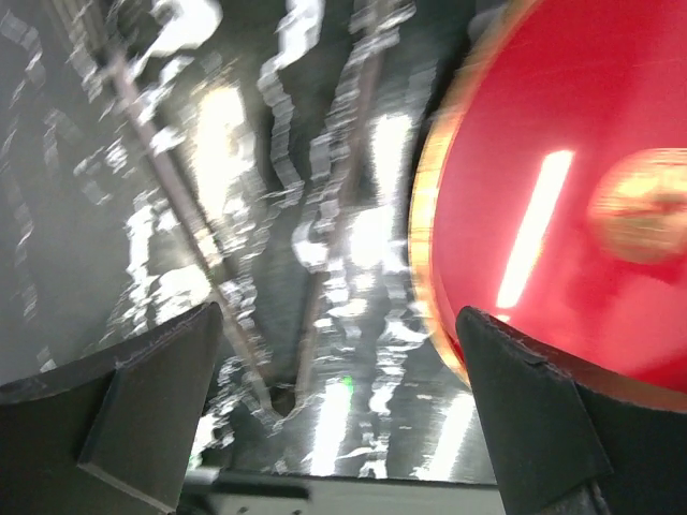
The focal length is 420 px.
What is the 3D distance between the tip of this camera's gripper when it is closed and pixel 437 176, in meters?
0.093

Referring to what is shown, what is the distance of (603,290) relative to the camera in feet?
0.882

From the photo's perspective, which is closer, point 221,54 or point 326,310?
point 221,54

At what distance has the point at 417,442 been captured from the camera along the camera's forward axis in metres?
0.311

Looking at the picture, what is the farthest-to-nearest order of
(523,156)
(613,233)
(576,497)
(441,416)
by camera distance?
1. (441,416)
2. (613,233)
3. (523,156)
4. (576,497)

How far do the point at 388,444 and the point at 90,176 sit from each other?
0.857 feet

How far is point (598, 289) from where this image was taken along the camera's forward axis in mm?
268

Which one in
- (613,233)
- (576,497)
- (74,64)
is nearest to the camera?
(576,497)

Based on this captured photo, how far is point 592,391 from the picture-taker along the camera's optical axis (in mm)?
76

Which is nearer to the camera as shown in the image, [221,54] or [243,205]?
[221,54]

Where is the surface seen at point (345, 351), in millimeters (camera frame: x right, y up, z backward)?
(0, -59, -274)

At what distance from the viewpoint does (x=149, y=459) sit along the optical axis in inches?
3.81

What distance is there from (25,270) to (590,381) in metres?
0.275

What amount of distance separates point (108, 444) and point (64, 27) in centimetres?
20.0

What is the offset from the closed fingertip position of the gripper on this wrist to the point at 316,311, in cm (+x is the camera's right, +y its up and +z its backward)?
(-1.6, -1.2, -11.1)

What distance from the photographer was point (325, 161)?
0.739 ft

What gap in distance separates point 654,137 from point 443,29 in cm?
13.6

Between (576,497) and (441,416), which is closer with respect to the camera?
(576,497)

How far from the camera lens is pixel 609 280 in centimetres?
26.6

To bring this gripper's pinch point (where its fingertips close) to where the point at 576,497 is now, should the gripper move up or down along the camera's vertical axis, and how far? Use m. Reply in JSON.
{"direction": "down", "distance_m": 0.024}

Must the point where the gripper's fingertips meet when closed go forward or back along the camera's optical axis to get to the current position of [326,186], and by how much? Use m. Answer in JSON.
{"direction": "forward", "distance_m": 0.081}

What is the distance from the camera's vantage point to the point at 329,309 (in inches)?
10.26

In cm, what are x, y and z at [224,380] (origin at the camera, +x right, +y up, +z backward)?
(-7.9, -7.8, -27.4)

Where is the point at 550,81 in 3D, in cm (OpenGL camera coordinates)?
(10.7, 9.4, -21.7)

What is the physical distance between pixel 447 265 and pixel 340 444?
15.6 cm

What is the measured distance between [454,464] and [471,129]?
9.86 inches

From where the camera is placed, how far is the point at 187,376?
0.118m
